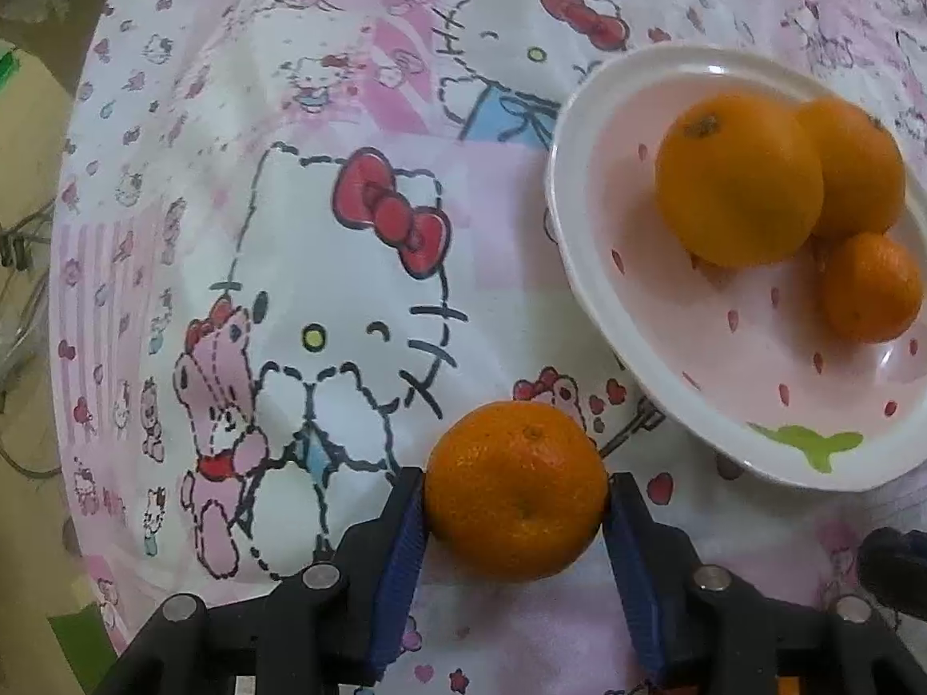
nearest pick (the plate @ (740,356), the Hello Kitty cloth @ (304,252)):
The Hello Kitty cloth.
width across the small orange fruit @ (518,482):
41 millimetres.
